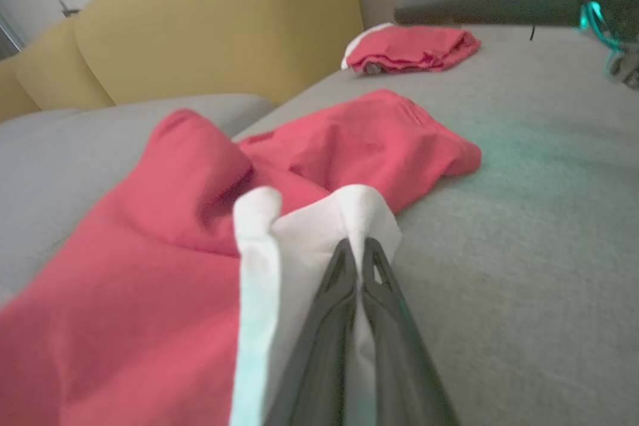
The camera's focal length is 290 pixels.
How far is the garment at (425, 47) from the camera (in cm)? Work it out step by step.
Real span ≈ 19.2 cm
Edges: (347, 50), (479, 45)
Span in the image = √((479 - 347)² + (50 - 45)²) = 132 px
Depth = focal length × real span / span in the image = 290 × 19.2 / 132 = 42.2 cm
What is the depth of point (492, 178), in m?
0.197
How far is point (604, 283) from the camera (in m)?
0.139
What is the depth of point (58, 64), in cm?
121.7
